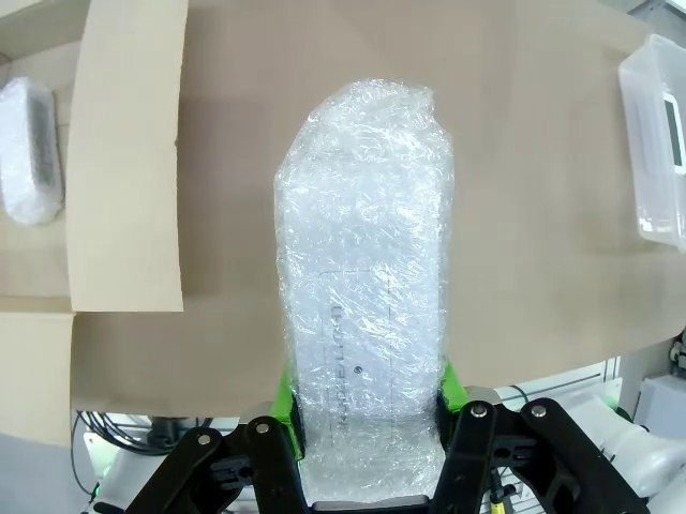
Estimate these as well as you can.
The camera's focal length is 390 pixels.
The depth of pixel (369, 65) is 0.42 m.
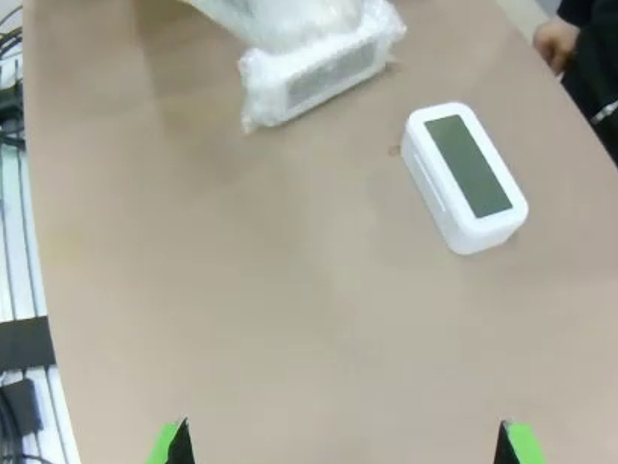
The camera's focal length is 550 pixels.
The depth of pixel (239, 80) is 0.57 m.
